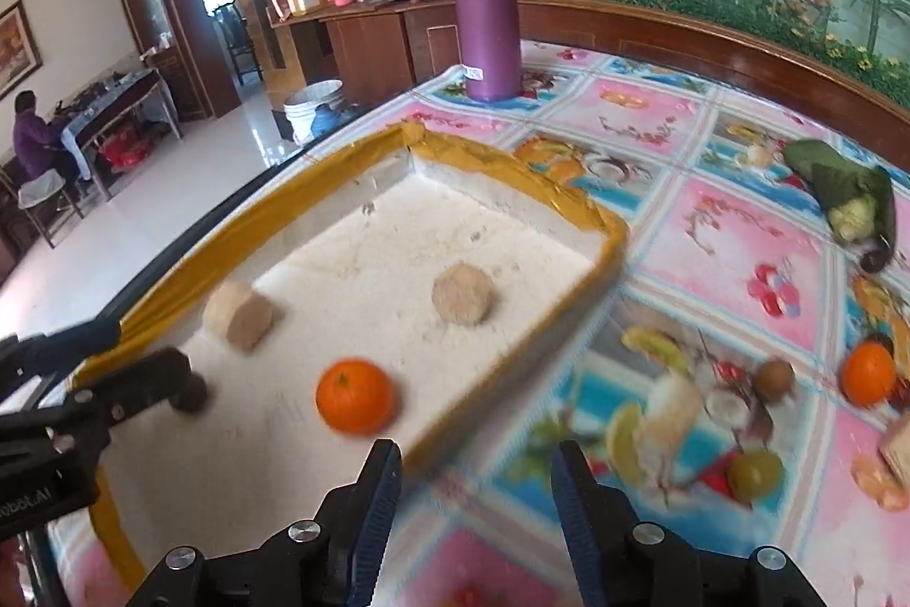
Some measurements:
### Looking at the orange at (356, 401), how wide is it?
35 mm

